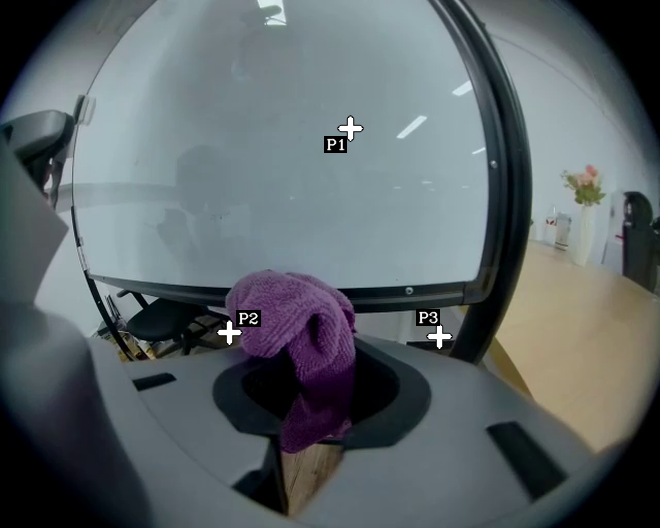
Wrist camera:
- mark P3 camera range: 71 centimetres
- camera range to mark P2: 103 centimetres
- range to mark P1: 29 centimetres
